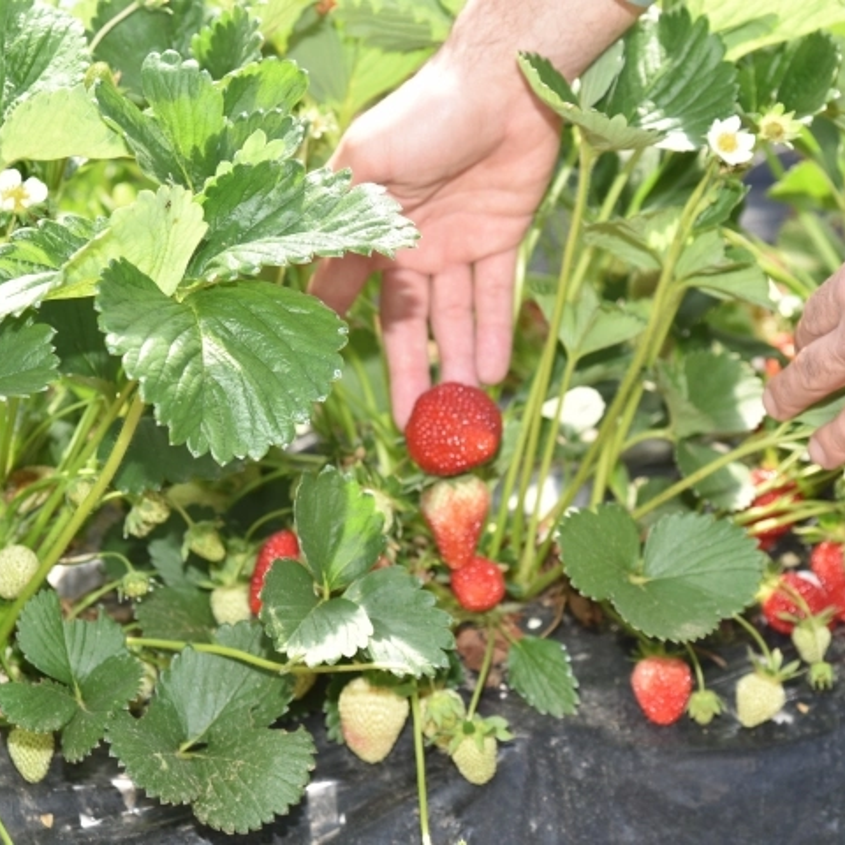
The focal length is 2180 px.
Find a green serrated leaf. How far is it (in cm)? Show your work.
Location: (222, 358)
Opposite edges: (101, 321), (328, 391)
Span in pixels = sqrt((328 - 101)^2 + (391 - 321)^2) = 238 px
Real span ≈ 8.3 cm
Distance = focal length * real span / span in pixels = 2180 * 8.3 / 238 = 76.0 cm
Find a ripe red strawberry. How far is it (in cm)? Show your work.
Location: (453, 430)
Opposite edges: (411, 456), (495, 404)
Span in pixels = sqrt((495 - 411)^2 + (456 - 404)^2) = 99 px
Real span ≈ 4.2 cm
Distance = focal length * real span / span in pixels = 2180 * 4.2 / 99 = 92.5 cm
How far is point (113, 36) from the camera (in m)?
0.896
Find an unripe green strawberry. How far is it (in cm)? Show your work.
Location: (372, 719)
Opposite edges: (363, 678), (379, 761)
Span in pixels = sqrt((379 - 363)^2 + (761 - 678)^2) = 85 px
Real span ≈ 3.4 cm
Distance = focal length * real span / span in pixels = 2180 * 3.4 / 85 = 87.2 cm
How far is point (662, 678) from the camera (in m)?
0.947
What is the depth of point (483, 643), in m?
0.965
